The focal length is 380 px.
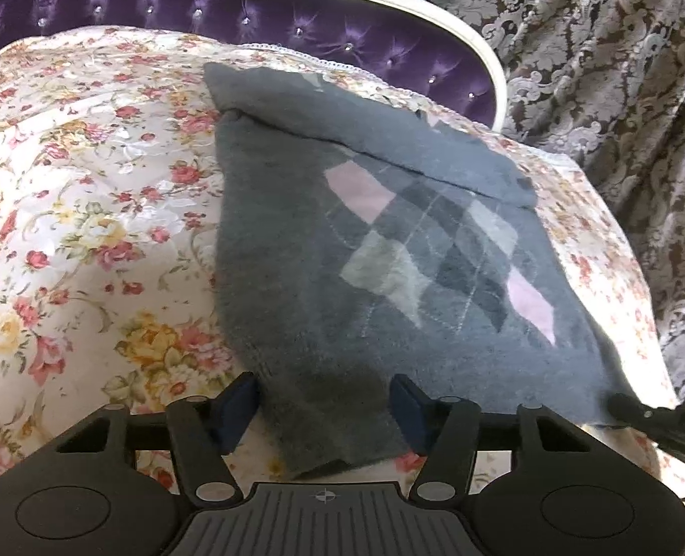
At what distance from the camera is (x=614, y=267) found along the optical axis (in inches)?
18.58

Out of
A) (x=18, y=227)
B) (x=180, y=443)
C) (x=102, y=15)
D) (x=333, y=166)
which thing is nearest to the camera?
(x=180, y=443)

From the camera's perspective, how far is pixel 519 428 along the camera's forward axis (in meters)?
0.079

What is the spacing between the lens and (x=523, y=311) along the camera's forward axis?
0.813ft

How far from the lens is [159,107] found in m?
0.279

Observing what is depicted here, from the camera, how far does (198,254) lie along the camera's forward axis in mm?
189

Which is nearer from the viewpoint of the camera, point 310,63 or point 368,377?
point 368,377

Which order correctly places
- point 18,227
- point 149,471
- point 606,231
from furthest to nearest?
1. point 606,231
2. point 18,227
3. point 149,471

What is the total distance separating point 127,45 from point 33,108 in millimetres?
239

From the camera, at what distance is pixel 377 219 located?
257 millimetres

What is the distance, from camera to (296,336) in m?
0.166

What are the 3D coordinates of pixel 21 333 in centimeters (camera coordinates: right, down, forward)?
(-14.7, 2.3, 12.3)

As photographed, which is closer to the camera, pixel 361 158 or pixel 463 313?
pixel 463 313

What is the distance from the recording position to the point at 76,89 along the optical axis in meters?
0.259

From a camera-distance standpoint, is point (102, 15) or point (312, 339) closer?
point (312, 339)

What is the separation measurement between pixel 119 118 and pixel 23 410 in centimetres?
24.5

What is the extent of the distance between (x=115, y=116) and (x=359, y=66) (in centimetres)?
48.3

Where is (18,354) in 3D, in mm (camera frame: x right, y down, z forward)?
(-144, 32, 118)

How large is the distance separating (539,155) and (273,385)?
32.66 inches

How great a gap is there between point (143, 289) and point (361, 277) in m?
0.116

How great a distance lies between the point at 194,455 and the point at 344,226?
0.615ft

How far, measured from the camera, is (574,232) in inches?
18.65

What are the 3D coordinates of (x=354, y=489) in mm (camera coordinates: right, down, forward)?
(3, 39, 61)
